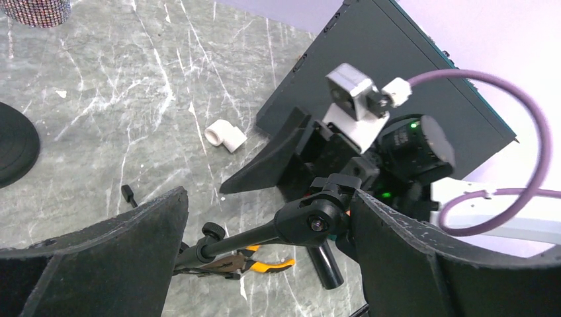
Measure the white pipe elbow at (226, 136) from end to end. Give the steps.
Actual size ~ 6.0 cm
Edges: (209, 126), (240, 145)
Apparent size = sqrt((240 - 209)**2 + (145 - 126)**2) = 36 px
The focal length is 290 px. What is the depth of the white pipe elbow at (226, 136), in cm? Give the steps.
Distance from the camera = focal length * actual size / apparent size = 290 * 6.0 / 36 = 48.3 cm
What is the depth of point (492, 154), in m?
0.585
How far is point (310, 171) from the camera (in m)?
0.300
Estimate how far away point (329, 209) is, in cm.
15.5
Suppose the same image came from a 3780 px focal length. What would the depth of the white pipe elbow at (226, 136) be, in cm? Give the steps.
Distance from the camera = focal length * actual size / apparent size = 3780 * 6.0 / 36 = 630.0 cm
